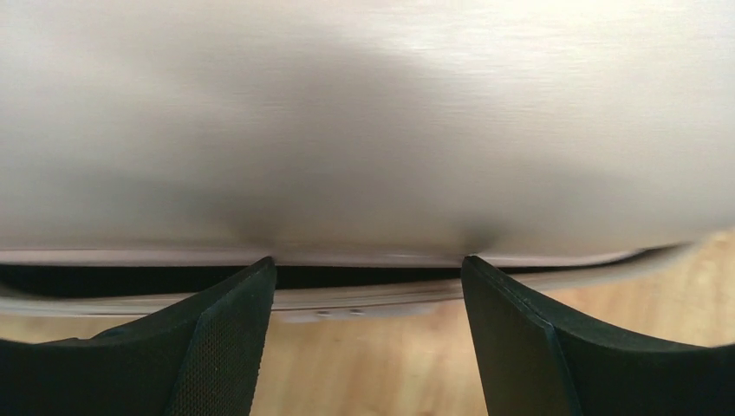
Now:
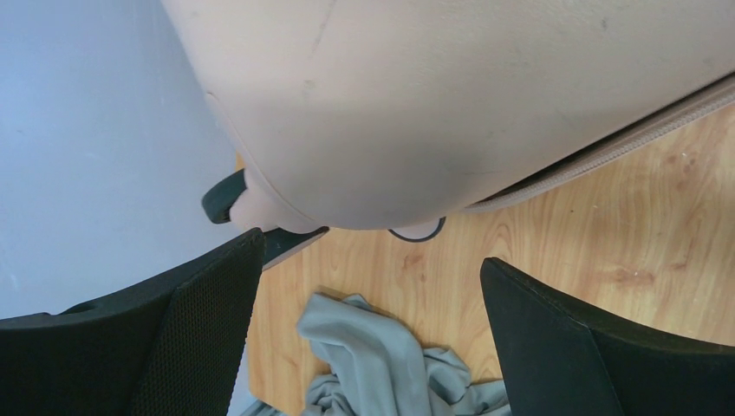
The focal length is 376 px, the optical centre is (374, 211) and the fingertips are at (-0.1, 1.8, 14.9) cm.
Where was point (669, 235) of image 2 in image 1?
[423, 378]
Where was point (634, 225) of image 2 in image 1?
[395, 362]
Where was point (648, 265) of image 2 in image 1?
[403, 410]
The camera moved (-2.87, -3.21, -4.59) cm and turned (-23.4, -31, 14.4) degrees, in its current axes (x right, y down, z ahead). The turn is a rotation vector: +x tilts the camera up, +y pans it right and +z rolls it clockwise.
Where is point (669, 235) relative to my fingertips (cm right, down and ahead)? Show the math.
Same point in image 1: (423, 378)
Lens distortion: small
With the camera's turn undone = (423, 378) rotated by (23.4, 31, -14.4) degrees = (686, 184)
Parallax in y = 184 - 235 = -51 px
Pixels from centre = 184 - 211 = -27 px
Depth = (focal length * move down - pixels from centre * move ahead) / parallax = (376 * (-3.21) - (-27) * (-4.59)) / (-51) = (-1206.96 - 123.93) / (-51) = -1330.89 / (-51) = 26.1 cm
Right of the camera: about 20.9 cm
Down from the camera: about 1.7 cm
From the fingertips = (right, down, depth) - fingertips = (20.9, 1.7, 26.1) - (-0.1, 1.8, 14.9) = (21.0, -0.1, 11.2) cm
Between the fingers? no
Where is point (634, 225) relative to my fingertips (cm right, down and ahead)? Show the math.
Same point in image 1: (395, 362)
Lens distortion: small
With the camera's turn undone = (395, 362) rotated by (23.4, 31, -14.4) degrees = (644, 173)
Parallax in y = 173 - 225 = -52 px
Pixels from centre = 173 - 211 = -38 px
Depth = (focal length * move down - pixels from centre * move ahead) / parallax = (376 * (-3.21) - (-38) * (-4.59)) / (-52) = (-1206.96 - 174.42) / (-52) = -1381.38 / (-52) = 26.6 cm
Right of the camera: about 18.8 cm
Down from the camera: about 1.0 cm
From the fingertips = (right, down, depth) - fingertips = (18.8, 1.0, 26.6) - (-0.1, 1.8, 14.9) = (18.9, -0.8, 11.7) cm
Between the fingers? no
